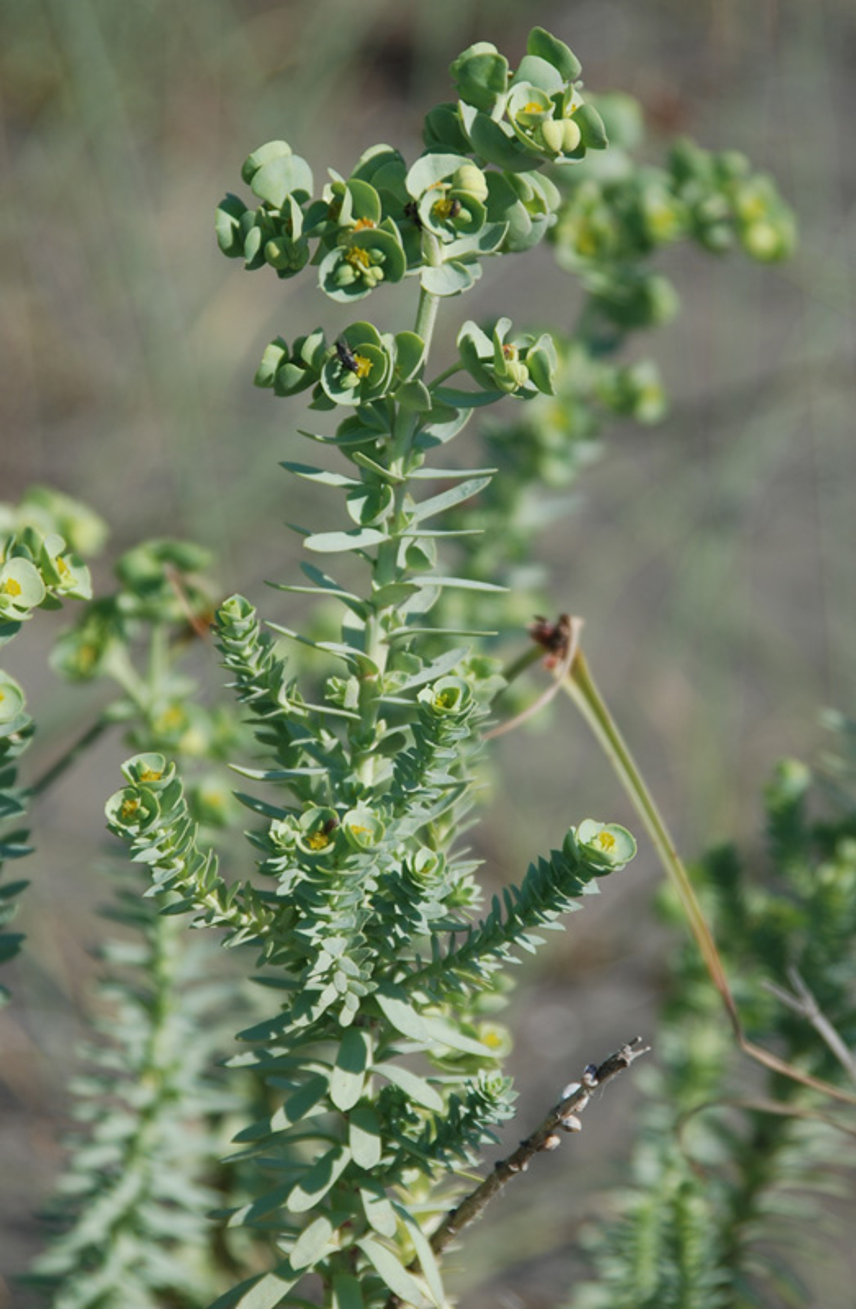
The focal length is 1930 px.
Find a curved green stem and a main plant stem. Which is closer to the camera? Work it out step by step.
Curved green stem: at (642, 807), depth ≈ 32.1 cm
Main plant stem: at (391, 542), depth ≈ 26.1 cm
Depths: 26.1 < 32.1
Closer to the camera: main plant stem
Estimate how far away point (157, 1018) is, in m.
0.36
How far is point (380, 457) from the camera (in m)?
0.26
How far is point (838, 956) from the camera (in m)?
0.36
